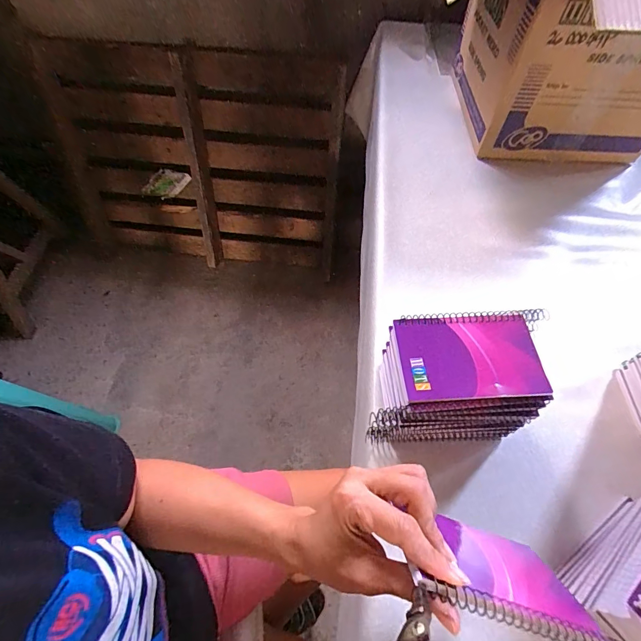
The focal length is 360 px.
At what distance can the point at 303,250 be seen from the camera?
1.405 metres

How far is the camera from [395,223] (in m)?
0.561

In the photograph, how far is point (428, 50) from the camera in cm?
78.6

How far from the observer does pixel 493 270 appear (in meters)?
0.519

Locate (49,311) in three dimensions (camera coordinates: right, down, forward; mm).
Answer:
(-982, -33, 1306)

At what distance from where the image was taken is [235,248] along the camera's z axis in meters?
1.431

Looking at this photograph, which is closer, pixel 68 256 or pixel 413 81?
pixel 413 81

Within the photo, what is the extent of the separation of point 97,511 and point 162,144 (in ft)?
4.041

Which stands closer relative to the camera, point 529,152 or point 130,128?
point 529,152

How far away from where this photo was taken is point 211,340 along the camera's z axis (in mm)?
1319

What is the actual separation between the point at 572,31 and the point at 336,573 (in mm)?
682

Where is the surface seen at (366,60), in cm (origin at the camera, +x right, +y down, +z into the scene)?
(12.7, -72.1, 99.8)

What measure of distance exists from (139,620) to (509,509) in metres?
0.337

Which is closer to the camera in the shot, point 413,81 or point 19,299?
point 413,81

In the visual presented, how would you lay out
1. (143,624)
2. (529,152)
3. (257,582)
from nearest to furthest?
(143,624), (257,582), (529,152)

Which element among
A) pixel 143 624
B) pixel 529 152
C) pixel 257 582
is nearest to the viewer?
pixel 143 624

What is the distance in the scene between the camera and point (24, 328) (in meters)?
1.206

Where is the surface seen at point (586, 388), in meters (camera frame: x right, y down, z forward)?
(0.321, 0.081, 0.435)

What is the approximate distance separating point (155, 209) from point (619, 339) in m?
1.429

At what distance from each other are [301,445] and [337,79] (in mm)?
1110

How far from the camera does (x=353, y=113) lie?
1049 mm

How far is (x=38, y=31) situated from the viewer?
1.096 m

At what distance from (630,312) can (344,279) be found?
3.136ft
